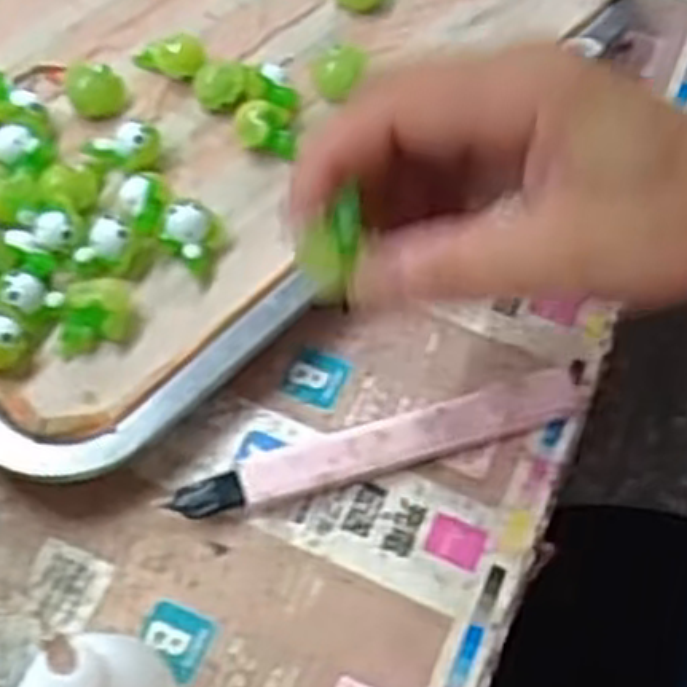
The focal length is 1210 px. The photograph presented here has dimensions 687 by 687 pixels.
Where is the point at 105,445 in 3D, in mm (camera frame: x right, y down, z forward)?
(-70, 30, 362)

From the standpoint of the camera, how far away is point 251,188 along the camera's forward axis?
1.420 feet

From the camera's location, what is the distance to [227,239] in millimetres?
421

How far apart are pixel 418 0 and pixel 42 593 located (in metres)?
0.271

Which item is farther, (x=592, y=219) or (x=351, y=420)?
(x=351, y=420)

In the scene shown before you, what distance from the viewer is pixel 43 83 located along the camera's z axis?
45.9 centimetres

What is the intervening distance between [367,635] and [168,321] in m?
0.122

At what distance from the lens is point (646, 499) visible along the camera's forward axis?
3.715 ft

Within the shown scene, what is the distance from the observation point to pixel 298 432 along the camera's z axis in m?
0.387

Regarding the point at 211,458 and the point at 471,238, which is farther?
the point at 211,458

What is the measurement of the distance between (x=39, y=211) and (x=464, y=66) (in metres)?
0.175

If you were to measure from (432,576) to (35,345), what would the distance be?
0.148 metres

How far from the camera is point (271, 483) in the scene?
1.208ft

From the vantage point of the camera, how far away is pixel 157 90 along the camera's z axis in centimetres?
45.5

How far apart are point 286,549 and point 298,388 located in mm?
56

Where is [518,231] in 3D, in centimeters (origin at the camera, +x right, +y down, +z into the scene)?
(4.4, -2.8, 30.7)

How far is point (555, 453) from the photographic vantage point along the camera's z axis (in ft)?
1.285

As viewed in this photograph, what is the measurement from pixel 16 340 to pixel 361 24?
0.189m

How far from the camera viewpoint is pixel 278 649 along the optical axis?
356 millimetres

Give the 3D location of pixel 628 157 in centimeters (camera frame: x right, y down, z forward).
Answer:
(7.1, -4.7, 30.1)
